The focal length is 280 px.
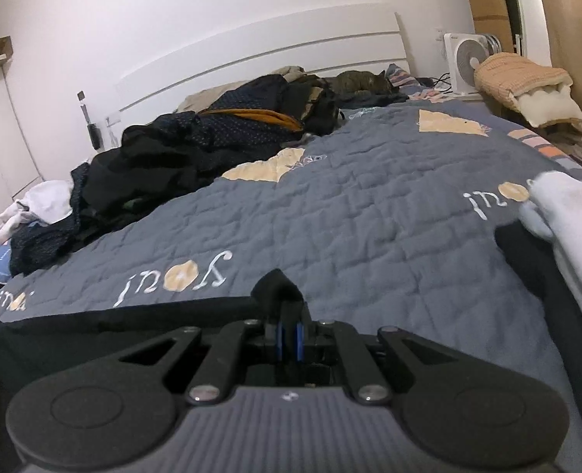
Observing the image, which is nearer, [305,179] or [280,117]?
[305,179]

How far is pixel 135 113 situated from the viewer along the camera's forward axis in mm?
1452

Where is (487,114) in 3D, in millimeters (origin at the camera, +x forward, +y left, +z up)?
(687, -618, 384)

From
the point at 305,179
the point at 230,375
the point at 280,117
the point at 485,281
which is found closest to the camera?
the point at 230,375

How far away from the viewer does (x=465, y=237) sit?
1.006ft

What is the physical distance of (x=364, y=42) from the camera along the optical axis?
1228mm

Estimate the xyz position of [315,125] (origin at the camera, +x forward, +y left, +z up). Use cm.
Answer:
(78.1, -7.2, 31.8)

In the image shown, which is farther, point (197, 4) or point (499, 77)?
point (197, 4)

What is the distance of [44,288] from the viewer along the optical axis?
477mm

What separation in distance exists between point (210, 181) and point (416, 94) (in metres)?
0.95

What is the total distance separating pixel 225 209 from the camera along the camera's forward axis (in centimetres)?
54.5

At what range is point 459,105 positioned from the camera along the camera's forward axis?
0.81 metres

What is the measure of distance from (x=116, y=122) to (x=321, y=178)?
5.503 feet

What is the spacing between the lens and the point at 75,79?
134.1 centimetres

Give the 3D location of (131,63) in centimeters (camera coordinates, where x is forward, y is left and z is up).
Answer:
(131.2, 96.2, 105.4)

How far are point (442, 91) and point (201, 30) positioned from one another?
131.9 centimetres

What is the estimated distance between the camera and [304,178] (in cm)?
56.5

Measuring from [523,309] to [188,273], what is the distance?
0.43 metres

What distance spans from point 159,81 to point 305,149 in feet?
3.99

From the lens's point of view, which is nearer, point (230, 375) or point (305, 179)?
point (230, 375)

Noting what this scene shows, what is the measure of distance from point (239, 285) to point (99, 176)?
1.807ft

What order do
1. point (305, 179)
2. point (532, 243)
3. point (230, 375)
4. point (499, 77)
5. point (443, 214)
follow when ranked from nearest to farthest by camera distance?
point (230, 375), point (532, 243), point (443, 214), point (305, 179), point (499, 77)

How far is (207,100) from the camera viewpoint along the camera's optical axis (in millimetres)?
1115
